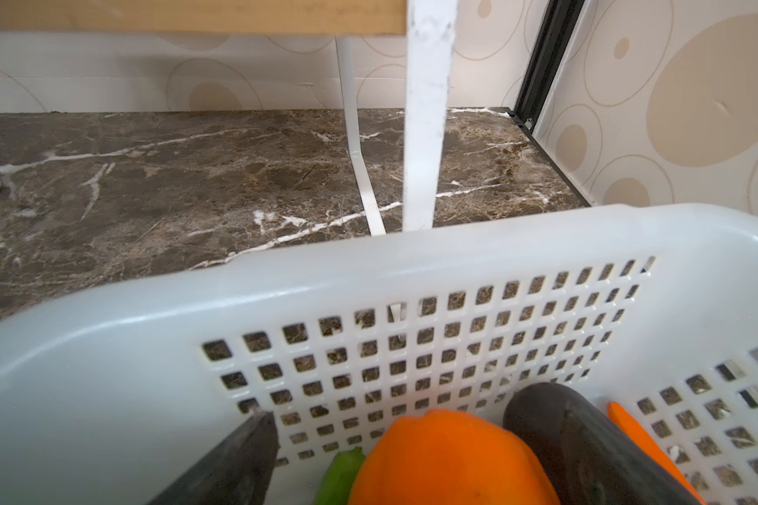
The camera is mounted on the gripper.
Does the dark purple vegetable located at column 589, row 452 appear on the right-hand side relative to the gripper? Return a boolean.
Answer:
true
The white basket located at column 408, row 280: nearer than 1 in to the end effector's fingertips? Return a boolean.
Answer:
false
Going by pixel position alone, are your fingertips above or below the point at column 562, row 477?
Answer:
above
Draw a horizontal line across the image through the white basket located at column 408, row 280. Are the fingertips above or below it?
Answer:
below
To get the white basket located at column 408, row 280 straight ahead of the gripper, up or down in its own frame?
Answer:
up
